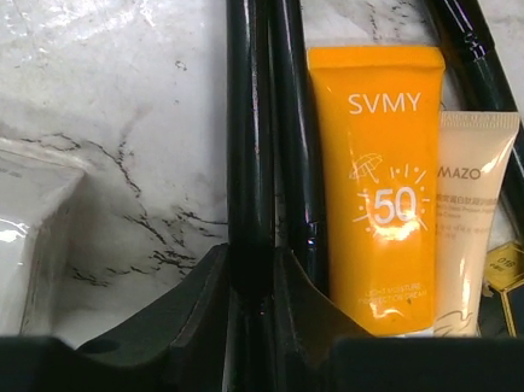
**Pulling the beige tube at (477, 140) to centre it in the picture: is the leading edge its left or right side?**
Left.

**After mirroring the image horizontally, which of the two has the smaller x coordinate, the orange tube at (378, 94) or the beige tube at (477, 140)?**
The beige tube.

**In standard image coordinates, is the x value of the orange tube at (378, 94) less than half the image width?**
No.

